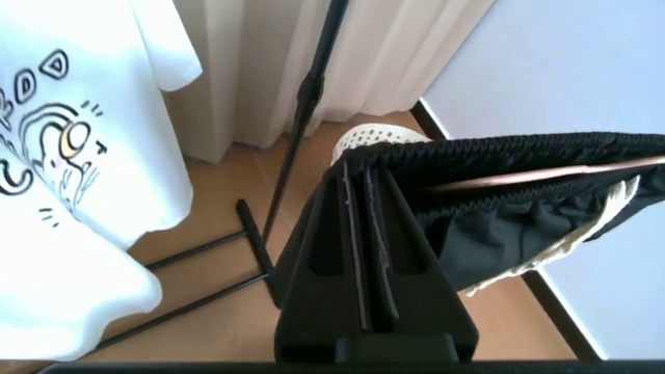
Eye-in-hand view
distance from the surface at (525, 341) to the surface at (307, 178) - 1.05 meters
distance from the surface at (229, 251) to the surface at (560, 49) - 1.34 meters
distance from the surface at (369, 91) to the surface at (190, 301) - 1.01 meters
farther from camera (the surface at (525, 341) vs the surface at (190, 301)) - the surface at (525, 341)
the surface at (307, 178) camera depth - 1.40 meters
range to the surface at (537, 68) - 1.22 meters
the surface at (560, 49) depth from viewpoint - 1.15 meters
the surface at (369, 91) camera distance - 1.37 meters
